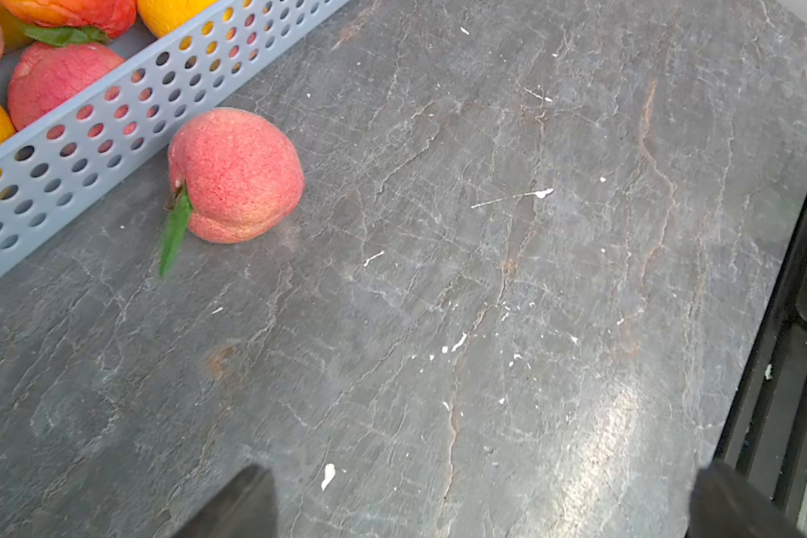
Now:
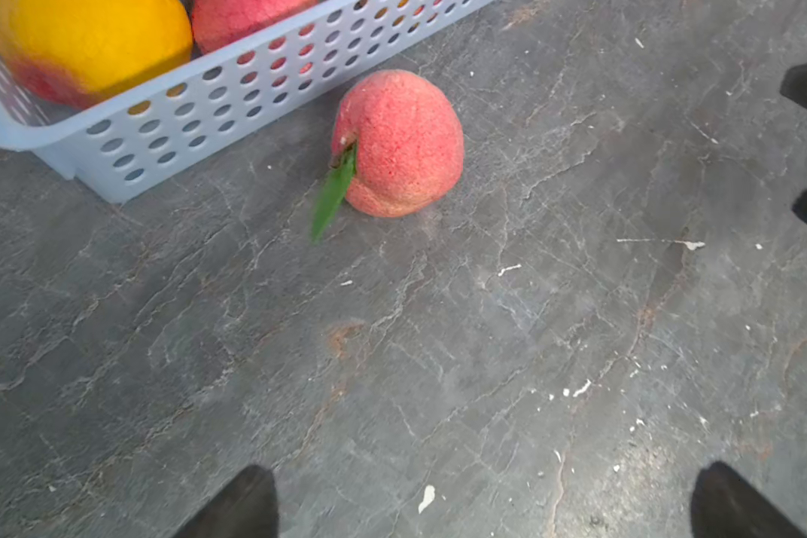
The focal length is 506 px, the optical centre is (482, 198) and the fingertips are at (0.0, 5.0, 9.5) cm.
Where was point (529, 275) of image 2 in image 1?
[393, 258]
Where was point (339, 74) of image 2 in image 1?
[171, 126]
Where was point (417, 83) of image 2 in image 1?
[232, 115]
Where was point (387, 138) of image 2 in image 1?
[210, 170]
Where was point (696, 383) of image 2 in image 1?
[563, 309]
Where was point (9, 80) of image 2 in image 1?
out of view
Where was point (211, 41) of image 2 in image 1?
[24, 126]
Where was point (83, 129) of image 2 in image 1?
out of view
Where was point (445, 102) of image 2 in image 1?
[266, 125]
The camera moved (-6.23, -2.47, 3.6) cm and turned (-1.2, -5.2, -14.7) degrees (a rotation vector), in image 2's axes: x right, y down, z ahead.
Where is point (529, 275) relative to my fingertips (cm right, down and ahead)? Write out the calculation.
In image 1: (393, 258)
Lens distortion: small
Corrected for the turn = (393, 258) rotated by (1.2, 5.2, 14.7) degrees = (429, 228)
Parallax in x = 429 - 529 = -100 px
Pixels from centre = 429 - 482 = -53 px
Depth = (focal length * move right - pixels from centre * move ahead) / parallax = (506 * (-6.23) - (-53) * 3.6) / (-100) = (-3152.38 - (-190.8)) / (-100) = -2961.58 / (-100) = 29.6 cm
Right of the camera: about 2.8 cm
Down from the camera: about 4.2 cm
Offset = (right, down, depth) - fingertips = (2.8, 4.2, 29.6) - (0.0, 5.0, 9.5) = (2.8, -0.8, 20.1) cm
Would the fingertips close on that exact spot? no
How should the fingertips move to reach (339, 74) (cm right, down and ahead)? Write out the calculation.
In image 1: (171, 126)
Lens distortion: small
Corrected for the turn = (171, 126) rotated by (1.2, 5.2, 14.7) degrees = (257, 51)
Parallax in x = 257 - 339 = -82 px
Pixels from centre = 257 - 482 = -225 px
Depth = (focal length * move right - pixels from centre * move ahead) / parallax = (506 * (-6.23) - (-225) * 3.6) / (-82) = (-3152.38 - (-810)) / (-82) = -2342.38 / (-82) = 28.6 cm
Right of the camera: about -8.1 cm
Down from the camera: about -6.5 cm
Offset = (right, down, depth) - fingertips = (-8.1, -6.5, 28.6) - (0.0, 5.0, 9.5) = (-8.1, -11.5, 19.1) cm
Would the fingertips close on that exact spot? no
